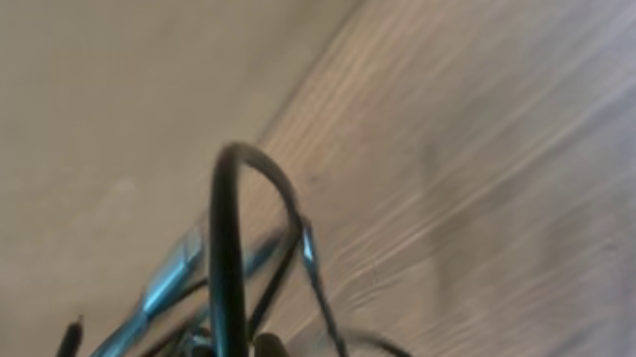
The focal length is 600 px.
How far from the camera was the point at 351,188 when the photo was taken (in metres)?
0.461

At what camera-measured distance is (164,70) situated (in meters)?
0.405

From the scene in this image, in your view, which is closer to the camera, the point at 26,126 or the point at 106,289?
the point at 26,126

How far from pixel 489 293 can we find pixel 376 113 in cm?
14.2

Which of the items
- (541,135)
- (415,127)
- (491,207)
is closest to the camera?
(541,135)

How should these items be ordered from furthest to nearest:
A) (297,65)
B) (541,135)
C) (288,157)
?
(288,157), (297,65), (541,135)

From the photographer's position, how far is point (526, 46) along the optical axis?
35.1 cm

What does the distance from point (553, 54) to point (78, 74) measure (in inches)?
11.17

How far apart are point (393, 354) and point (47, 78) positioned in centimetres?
30.5

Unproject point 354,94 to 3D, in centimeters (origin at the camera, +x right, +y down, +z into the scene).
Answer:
(2.6, -6.3, 44.8)

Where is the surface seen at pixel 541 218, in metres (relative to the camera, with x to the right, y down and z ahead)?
(0.124, 0.022, 0.356)

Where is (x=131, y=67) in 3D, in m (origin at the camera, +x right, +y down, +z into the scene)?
(-0.125, -0.075, 0.386)

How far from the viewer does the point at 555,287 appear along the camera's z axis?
0.354m

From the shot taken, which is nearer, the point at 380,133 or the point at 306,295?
the point at 380,133

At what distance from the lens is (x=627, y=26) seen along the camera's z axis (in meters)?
0.312

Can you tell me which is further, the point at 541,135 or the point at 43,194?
the point at 43,194

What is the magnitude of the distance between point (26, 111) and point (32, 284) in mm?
288

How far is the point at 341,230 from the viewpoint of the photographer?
472mm

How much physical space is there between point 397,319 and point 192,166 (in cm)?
22.2

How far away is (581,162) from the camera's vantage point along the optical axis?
0.335m

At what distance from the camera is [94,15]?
33.3 cm

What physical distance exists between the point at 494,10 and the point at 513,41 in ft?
0.074

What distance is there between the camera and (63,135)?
415 millimetres
